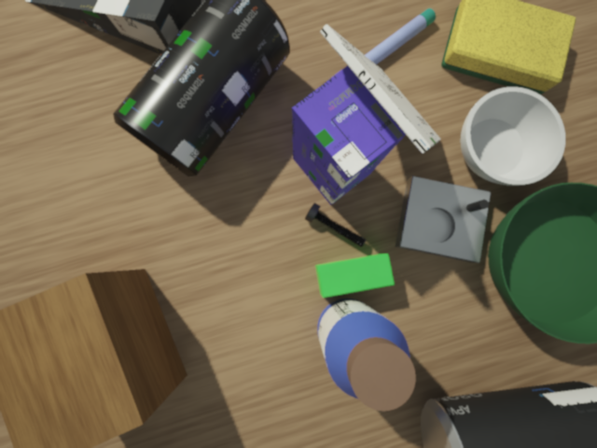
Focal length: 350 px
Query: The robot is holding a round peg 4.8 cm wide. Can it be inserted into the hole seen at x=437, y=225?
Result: No.
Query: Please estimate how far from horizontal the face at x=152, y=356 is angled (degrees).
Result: 90°.
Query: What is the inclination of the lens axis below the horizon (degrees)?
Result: 84°.
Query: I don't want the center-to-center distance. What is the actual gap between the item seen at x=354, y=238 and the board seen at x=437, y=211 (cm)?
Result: 2.5 cm.
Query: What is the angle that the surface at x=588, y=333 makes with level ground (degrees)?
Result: 76°.
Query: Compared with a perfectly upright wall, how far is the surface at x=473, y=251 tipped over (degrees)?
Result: 90°.
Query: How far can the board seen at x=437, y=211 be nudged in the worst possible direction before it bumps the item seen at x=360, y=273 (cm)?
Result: 1.3 cm.
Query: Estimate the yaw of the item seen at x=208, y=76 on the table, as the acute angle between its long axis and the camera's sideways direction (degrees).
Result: 54°.
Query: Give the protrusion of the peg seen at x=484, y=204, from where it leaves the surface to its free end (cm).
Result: 1.9 cm.
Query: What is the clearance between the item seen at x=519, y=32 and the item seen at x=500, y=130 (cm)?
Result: 1.8 cm.
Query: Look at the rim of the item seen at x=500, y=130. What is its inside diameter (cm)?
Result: 6.6 cm.
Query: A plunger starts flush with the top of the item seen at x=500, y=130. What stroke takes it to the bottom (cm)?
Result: 2.7 cm.
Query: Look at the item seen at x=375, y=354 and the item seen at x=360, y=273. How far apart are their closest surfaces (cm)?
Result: 0.6 cm.
